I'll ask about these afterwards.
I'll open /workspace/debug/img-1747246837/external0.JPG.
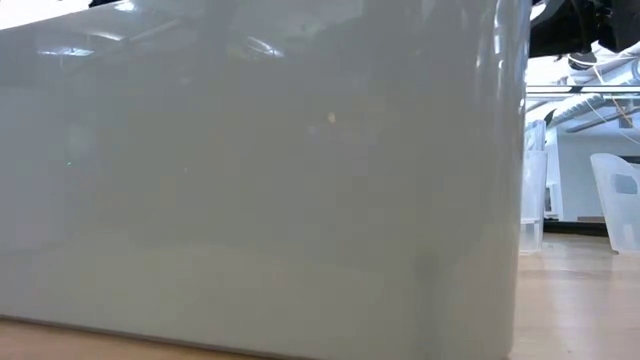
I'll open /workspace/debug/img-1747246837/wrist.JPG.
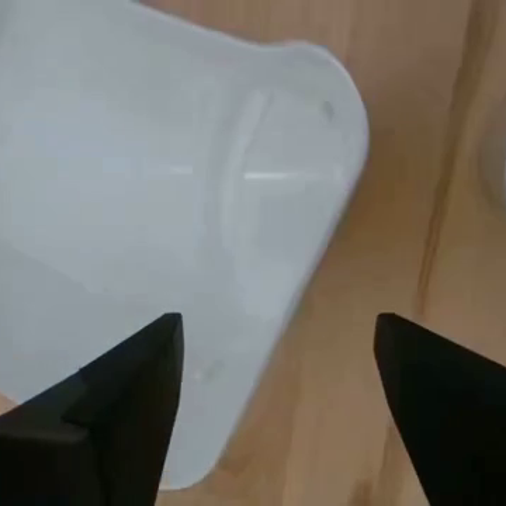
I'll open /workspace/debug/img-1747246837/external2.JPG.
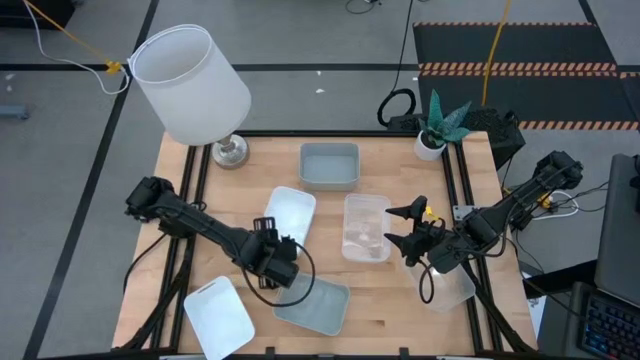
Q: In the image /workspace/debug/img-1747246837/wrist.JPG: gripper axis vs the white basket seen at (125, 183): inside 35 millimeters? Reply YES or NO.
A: NO.
